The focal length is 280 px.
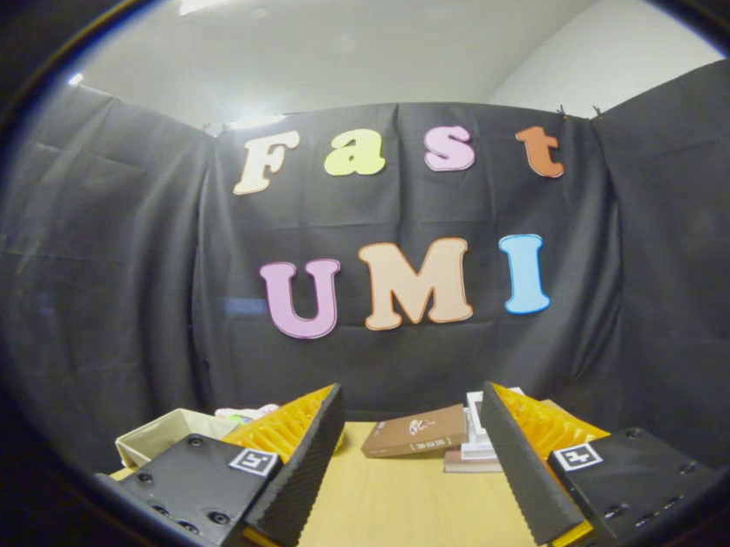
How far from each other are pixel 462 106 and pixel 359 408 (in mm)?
1461

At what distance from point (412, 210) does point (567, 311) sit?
2.221 ft

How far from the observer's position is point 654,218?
1.817 feet

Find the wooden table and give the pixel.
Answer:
(393, 520)

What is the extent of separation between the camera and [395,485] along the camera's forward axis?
44.5cm

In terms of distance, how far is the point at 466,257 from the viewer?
907mm

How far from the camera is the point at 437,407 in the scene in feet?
2.84

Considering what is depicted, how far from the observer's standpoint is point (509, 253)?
87.4 cm

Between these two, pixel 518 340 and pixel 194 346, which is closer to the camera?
pixel 518 340

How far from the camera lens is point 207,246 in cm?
107.1

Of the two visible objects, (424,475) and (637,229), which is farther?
(637,229)

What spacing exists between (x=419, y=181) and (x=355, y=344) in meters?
0.70

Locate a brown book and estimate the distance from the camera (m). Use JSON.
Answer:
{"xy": [414, 433], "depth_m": 0.576}

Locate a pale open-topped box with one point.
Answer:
[154,441]

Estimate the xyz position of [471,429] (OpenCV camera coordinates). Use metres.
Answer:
(0.230, 0.421, 0.534)

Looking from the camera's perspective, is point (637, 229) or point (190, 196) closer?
point (637, 229)

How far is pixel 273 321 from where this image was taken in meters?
1.00

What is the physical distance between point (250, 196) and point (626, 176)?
152.6 centimetres

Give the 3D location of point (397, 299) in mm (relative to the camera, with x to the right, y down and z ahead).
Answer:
(105, 97, 936)

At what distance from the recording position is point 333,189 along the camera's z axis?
1.04 m
